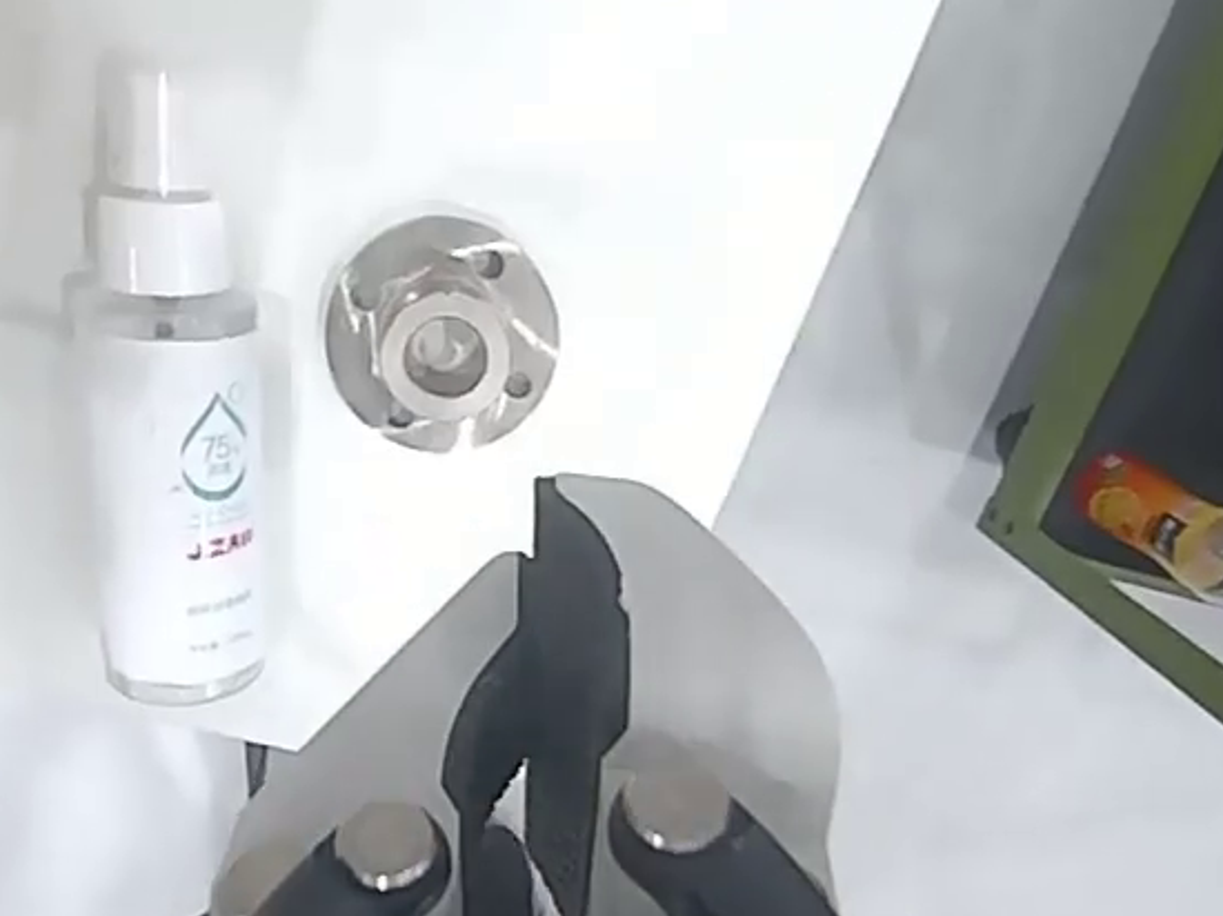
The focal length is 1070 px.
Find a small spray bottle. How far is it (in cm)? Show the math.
Position in the image: (165, 330)
Opposite edges: (135, 73), (204, 698)
Span in the image = sqrt((204 - 135)**2 + (698 - 73)**2) = 629 px
Actual span ~ 14.3 cm
Depth = focal length * actual span / span in the image = 1070 * 14.3 / 629 = 24.3 cm
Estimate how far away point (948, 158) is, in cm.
85.6
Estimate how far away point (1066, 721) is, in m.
1.128
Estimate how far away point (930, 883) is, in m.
1.199
